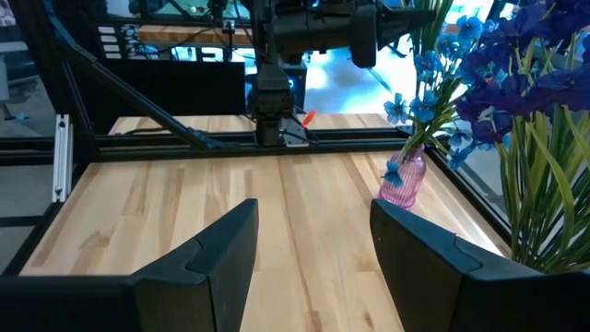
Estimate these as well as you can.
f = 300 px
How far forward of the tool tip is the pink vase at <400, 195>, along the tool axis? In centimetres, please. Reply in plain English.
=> Along the tool axis, the pink vase at <400, 195> sits beyond the tool tip by 37.2 cm.
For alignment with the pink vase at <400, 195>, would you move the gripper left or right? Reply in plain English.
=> To bring the tool in line with the pink vase at <400, 195>, nudge it right.
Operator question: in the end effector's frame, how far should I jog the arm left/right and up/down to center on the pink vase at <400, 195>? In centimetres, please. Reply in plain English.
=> Aligning the claw with the pink vase at <400, 195> in the gripper's own frame takes 17.5 cm to the right and 18.0 cm down.
